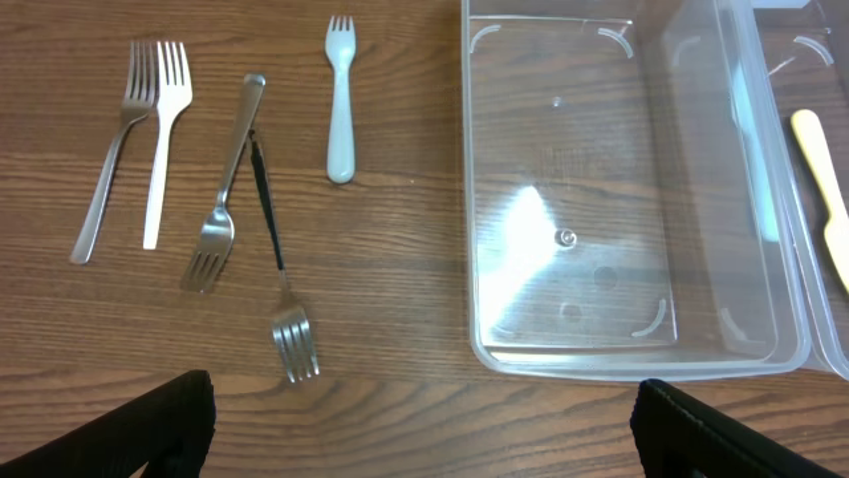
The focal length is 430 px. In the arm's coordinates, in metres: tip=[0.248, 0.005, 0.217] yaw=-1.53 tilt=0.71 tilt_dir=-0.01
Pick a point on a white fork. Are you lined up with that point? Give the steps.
White fork: at (175, 79)
Spot straight below the gripper: (409, 364)
Offset right in the image ≈ -0.201 m
Offset up in the image ≈ 0.226 m
Image right, in the arm's axes = (cos(yaw), sin(yaw)) = (cos(-1.53), sin(-1.53)) = (0.041, -0.999)
Image up, in the arm's axes = (-sin(yaw), cos(yaw)) = (0.999, 0.041)
Move = offset right × image right + offset up × image up = -0.201 × (0.041, -0.999) + 0.226 × (0.999, 0.041) = (0.218, 0.210) m
Target = tip + move = (0.248, 0.005) + (0.218, 0.210) = (0.466, 0.215) m
Distance to move = √(0.218² + 0.210²) = 0.303 m
Lined up (within 0.02 m)? 0.303 ≥ 0.02, so no
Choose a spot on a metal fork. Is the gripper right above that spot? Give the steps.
Metal fork: at (139, 94)
Spot straight below the gripper: (409, 364)
Offset right in the image ≈ -0.229 m
Offset up in the image ≈ 0.211 m
Image right, in the arm's axes = (cos(yaw), sin(yaw)) = (cos(-1.53), sin(-1.53)) = (0.041, -0.999)
Image up, in the arm's axes = (-sin(yaw), cos(yaw)) = (0.999, 0.041)
Move = offset right × image right + offset up × image up = -0.229 × (0.041, -0.999) + 0.211 × (0.999, 0.041) = (0.201, 0.237) m
Target = tip + move = (0.248, 0.005) + (0.201, 0.237) = (0.449, 0.242) m
Distance to move = √(0.201² + 0.237²) = 0.311 m
Lined up (within 0.02 m)? 0.311 ≥ 0.02, so no
